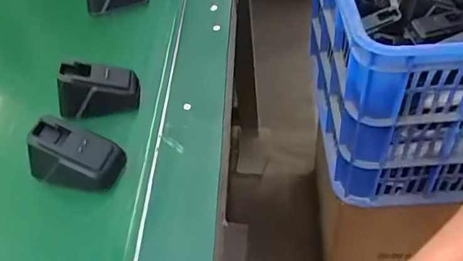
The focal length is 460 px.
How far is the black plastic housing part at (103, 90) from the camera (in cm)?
39.8
